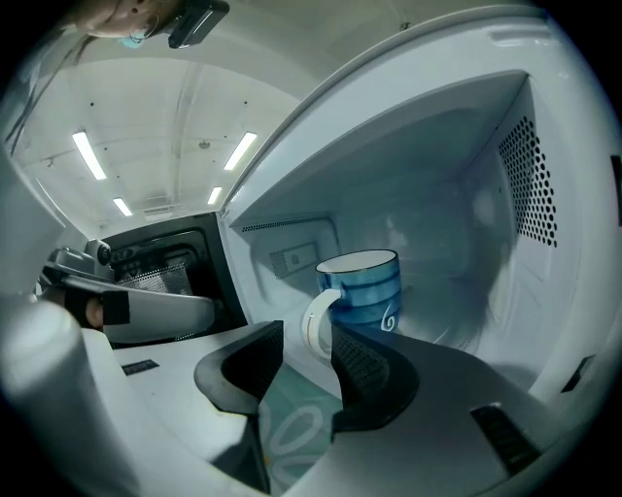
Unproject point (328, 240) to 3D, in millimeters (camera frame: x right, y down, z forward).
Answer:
(48, -24, 369)

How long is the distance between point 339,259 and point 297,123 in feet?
0.422

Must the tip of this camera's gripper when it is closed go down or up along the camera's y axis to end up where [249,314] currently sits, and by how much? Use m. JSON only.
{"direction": "down", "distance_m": 0.047}

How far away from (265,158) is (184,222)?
0.158 meters

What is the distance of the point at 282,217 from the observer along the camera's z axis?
26.5 centimetres

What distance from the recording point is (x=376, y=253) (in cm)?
14.4

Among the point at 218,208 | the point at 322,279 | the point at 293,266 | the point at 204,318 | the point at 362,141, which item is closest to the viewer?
the point at 362,141

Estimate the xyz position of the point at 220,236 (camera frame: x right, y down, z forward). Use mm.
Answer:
(-132, -20, 197)

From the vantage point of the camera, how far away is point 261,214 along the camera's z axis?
0.633ft

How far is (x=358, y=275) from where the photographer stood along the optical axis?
0.101m

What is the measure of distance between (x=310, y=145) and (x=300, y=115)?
22 mm

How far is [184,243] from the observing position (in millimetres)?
167

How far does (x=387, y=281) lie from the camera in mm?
102

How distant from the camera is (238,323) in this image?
0.203 meters

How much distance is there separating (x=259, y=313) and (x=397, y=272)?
205mm

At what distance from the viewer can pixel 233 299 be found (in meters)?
0.202

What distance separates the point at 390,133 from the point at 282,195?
0.100m

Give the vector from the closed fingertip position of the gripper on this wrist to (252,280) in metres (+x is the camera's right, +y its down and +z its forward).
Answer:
(-0.083, -0.006, 0.112)

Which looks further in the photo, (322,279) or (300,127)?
(322,279)

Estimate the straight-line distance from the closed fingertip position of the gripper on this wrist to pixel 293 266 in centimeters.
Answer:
20.0

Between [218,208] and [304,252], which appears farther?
[304,252]

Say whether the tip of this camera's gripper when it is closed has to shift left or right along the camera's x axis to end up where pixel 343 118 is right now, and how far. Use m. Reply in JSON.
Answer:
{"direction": "right", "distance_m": 0.022}

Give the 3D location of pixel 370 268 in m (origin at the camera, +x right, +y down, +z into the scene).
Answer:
(0.043, 0.013, 0.100)

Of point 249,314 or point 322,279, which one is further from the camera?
point 249,314

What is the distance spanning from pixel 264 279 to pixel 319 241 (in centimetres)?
17.0

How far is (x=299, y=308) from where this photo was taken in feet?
0.885

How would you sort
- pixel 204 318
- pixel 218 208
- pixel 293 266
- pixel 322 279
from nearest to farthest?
1. pixel 204 318
2. pixel 322 279
3. pixel 218 208
4. pixel 293 266
